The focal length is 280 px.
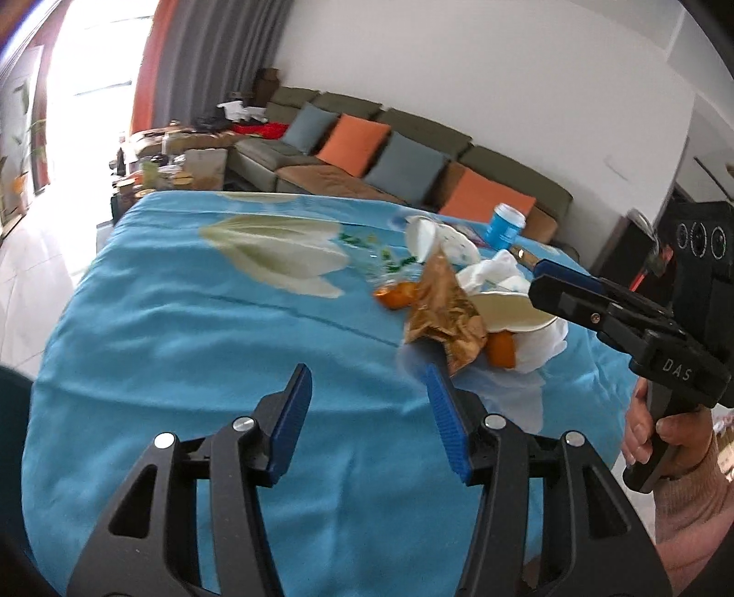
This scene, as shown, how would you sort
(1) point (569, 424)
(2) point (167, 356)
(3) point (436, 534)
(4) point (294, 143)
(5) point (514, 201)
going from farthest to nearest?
(4) point (294, 143) > (5) point (514, 201) > (1) point (569, 424) > (2) point (167, 356) > (3) point (436, 534)

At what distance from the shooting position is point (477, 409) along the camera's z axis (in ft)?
0.274

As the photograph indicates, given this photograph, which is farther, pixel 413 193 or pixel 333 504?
pixel 413 193

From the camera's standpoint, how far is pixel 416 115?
1742 millimetres

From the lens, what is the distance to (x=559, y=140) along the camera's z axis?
120.2cm

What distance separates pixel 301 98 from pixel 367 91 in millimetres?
640

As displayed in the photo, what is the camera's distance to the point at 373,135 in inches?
62.56

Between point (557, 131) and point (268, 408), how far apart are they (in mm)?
1895

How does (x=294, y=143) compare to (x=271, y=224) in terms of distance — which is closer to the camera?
(x=271, y=224)

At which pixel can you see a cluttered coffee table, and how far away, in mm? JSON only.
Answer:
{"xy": [170, 170], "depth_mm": 778}

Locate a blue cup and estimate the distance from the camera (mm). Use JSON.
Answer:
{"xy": [505, 225], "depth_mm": 429}

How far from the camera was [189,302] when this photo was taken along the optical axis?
17.3cm

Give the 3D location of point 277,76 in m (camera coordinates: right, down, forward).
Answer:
(-1.080, -2.579, 2.431)

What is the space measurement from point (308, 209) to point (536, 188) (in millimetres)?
1475

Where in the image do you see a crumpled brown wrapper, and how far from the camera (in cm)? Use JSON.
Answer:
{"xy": [443, 308], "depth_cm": 20.5}

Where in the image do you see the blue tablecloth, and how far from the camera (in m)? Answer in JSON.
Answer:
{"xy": [184, 331], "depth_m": 0.155}

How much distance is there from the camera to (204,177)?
81.6 cm

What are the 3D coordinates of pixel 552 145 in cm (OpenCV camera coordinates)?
(108.8, -90.3, 124.4)

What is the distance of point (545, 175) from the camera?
134.0cm

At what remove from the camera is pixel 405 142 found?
150.3 centimetres

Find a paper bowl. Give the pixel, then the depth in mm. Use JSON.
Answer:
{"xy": [509, 312], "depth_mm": 207}
